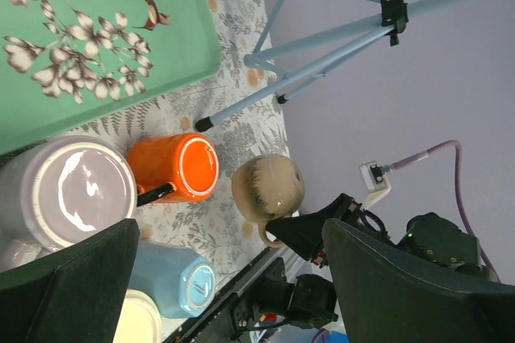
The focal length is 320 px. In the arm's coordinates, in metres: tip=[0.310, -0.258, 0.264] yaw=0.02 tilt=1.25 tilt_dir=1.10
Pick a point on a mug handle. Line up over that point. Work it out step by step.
Mug handle: at (166, 188)
Where the gripper would land: (55, 219)
Gap right in the picture ≈ 0.122 m
Gap up in the picture ≈ 0.034 m
Picture right, in the arm's axes = (cos(yaw), sin(yaw)) = (cos(0.02), sin(0.02)) = (1.000, 0.020)
Picture up, in the arm's axes = (-sin(yaw), cos(yaw)) = (-0.020, 1.000)
Move = gap right × picture right + gap up × picture up = 0.122 × (1.000, 0.020) + 0.034 × (-0.020, 1.000) = (0.121, 0.036) m
Goal = tip + move = (0.310, -0.258) + (0.121, 0.036) = (0.431, -0.222) m
Length of the move = √(0.121² + 0.036²) = 0.126 m
Lined up before the move (within 0.02 m)? 0.126 ≥ 0.02, so no
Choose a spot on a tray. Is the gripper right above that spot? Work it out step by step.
Tray: at (51, 63)
Where the gripper would land: (55, 219)
Gap right in the picture ≈ 0.021 m
Gap up in the picture ≈ 0.159 m
Picture right, in the arm's axes = (cos(yaw), sin(yaw)) = (cos(0.02), sin(0.02)) = (1.000, 0.020)
Picture up, in the arm's axes = (-sin(yaw), cos(yaw)) = (-0.020, 1.000)
Move = gap right × picture right + gap up × picture up = 0.021 × (1.000, 0.020) + 0.159 × (-0.020, 1.000) = (0.018, 0.159) m
Goal = tip + move = (0.310, -0.258) + (0.018, 0.159) = (0.328, -0.099) m
Length of the move = √(0.018² + 0.159²) = 0.160 m
Lined up (within 0.02 m)? 0.160 ≥ 0.02, so no
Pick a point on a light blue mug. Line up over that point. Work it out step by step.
Light blue mug: at (173, 275)
Where the gripper would land: (55, 219)
Gap right in the picture ≈ 0.113 m
Gap up in the picture ≈ -0.056 m
Picture right, in the arm's axes = (cos(yaw), sin(yaw)) = (cos(0.02), sin(0.02)) = (1.000, 0.020)
Picture up, in the arm's axes = (-sin(yaw), cos(yaw)) = (-0.020, 1.000)
Move = gap right × picture right + gap up × picture up = 0.113 × (1.000, 0.020) + (-0.056) × (-0.020, 1.000) = (0.114, -0.054) m
Goal = tip + move = (0.310, -0.258) + (0.114, -0.054) = (0.424, -0.312) m
Length of the move = √(0.114² + (-0.054)²) = 0.126 m
Lined up before the move (within 0.02 m)? 0.126 ≥ 0.02, so no
